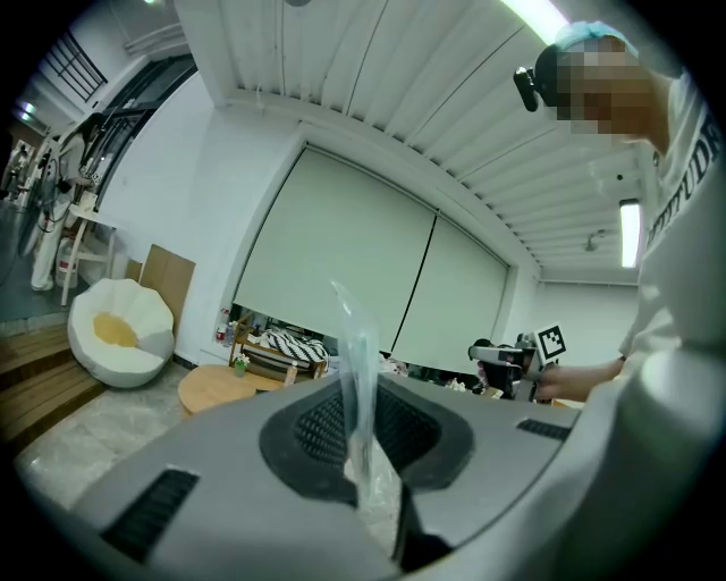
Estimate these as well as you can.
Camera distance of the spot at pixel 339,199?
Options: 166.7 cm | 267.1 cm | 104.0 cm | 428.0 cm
166.7 cm
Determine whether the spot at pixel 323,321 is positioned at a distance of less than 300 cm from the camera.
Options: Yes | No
Yes
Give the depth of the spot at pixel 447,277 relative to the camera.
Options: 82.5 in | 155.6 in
82.5 in
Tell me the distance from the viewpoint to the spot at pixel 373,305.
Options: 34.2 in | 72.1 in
72.1 in
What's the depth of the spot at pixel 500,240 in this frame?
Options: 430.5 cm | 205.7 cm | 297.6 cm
205.7 cm
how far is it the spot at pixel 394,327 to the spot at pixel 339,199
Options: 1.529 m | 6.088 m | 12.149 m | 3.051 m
1.529 m
